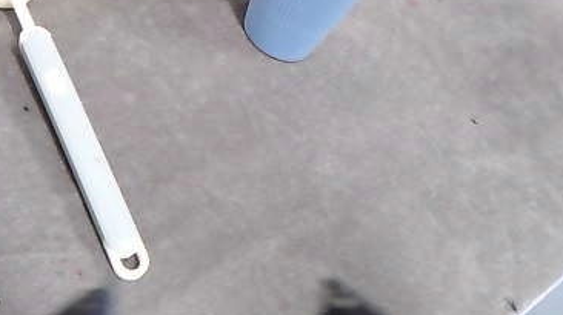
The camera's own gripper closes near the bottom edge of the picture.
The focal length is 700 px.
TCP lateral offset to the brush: Left 8.2 cm.
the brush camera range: 39.2 cm.
